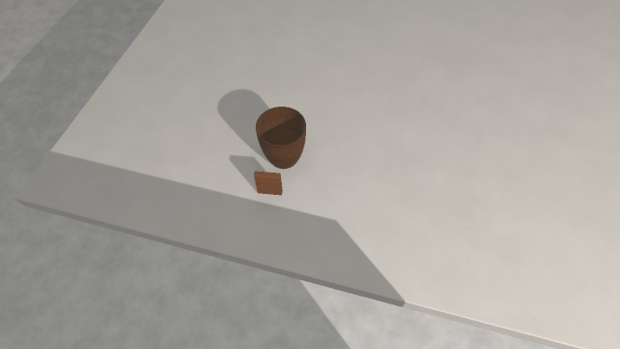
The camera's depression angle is 57°.
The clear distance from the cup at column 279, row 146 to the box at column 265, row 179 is 3.0 cm.
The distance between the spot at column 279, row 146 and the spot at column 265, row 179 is 5.7 cm.
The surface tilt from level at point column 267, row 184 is 90°.
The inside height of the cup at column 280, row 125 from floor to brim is 8.3 cm.
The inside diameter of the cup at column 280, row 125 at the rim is 7.7 cm.
